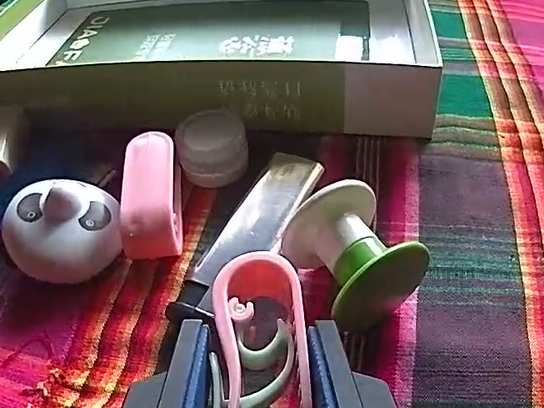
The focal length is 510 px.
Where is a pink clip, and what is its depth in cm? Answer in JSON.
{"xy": [152, 177], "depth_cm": 17.2}
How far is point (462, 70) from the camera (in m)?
0.236
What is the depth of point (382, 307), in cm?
14.3
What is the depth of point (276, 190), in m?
0.179
